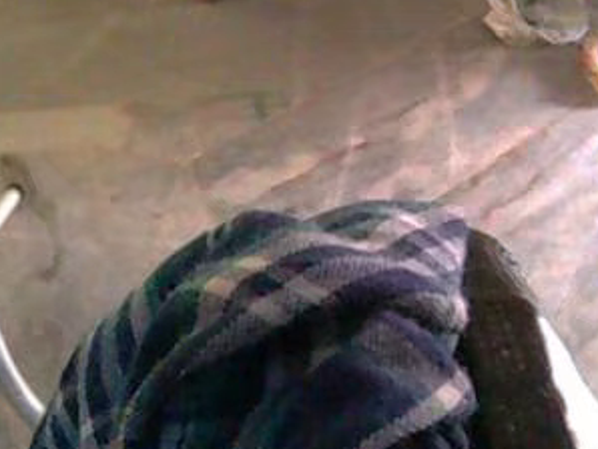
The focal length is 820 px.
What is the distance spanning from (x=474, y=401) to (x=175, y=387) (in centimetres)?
2.5

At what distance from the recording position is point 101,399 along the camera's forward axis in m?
0.09

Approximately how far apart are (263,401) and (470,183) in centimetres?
116.6

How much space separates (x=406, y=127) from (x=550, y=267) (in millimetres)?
348

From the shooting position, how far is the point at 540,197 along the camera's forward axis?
46.47 inches

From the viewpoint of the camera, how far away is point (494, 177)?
3.978 ft

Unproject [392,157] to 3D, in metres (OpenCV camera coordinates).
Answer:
(0.144, -0.103, 1.244)

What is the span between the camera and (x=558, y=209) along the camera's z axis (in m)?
1.16

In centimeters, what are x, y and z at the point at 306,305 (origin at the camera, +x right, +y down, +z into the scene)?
(0.1, 0.7, 6.9)

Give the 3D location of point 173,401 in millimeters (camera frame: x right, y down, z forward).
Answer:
(-11, 15, 71)

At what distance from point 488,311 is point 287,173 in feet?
3.75

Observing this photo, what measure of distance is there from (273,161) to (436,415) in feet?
3.85

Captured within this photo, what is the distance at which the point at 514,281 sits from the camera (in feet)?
0.26

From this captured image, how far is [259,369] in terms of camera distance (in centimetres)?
6.8

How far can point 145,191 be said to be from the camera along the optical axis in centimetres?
117.7

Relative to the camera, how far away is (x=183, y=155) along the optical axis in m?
1.24

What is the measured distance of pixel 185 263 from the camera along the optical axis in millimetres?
90

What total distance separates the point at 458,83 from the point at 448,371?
1.38 m
